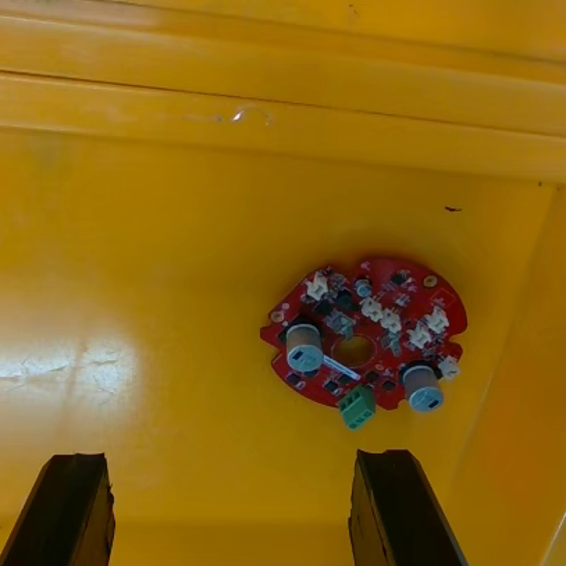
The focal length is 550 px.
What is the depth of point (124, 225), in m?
0.235
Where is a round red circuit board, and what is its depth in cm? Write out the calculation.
Pixel: (401, 313)
Opposite edges: (269, 325), (449, 338)
Size in pixels = √((449 - 269)² + (338 - 325)²) = 180 px
True size ≈ 8.4 cm
Distance = focal length · true size / size in pixels = 550 · 8.4 / 180 = 25.7 cm
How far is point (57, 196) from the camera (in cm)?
22.8
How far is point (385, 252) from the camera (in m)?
0.249
